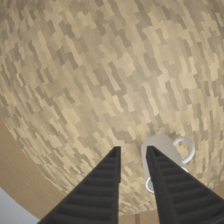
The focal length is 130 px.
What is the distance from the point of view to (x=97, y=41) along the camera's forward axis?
214 mm

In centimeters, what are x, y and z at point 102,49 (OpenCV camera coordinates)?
(-1.9, -11.6, 22.0)

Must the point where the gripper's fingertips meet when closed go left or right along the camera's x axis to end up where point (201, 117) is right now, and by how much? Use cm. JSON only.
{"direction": "right", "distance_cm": 18.9}

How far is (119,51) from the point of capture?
0.218 meters

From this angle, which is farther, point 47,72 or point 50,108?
point 50,108

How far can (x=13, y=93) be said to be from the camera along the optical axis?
0.273 metres

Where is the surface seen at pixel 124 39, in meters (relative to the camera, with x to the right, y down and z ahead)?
(0.021, -0.133, 0.209)

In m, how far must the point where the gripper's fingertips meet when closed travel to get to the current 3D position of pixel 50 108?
0.239

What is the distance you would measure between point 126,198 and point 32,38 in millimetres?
546

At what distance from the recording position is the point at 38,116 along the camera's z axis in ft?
0.947

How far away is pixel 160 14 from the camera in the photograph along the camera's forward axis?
0.181 meters

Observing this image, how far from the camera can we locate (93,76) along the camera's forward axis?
0.790 ft

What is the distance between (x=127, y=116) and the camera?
10.42 inches

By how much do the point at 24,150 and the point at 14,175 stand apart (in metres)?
2.448

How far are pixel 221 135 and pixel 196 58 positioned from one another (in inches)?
8.82

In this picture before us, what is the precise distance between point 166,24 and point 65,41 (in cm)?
19.9

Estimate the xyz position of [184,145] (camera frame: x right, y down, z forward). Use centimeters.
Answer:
(18.1, 8.3, 27.8)

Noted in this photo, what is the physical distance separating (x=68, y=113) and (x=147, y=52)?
0.205m

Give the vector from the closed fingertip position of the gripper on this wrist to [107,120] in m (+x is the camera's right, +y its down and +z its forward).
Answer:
(-0.029, -0.016, 0.167)

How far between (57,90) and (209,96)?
0.338 meters

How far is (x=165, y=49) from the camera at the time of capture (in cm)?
20.6

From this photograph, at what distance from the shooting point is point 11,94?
10.81 inches
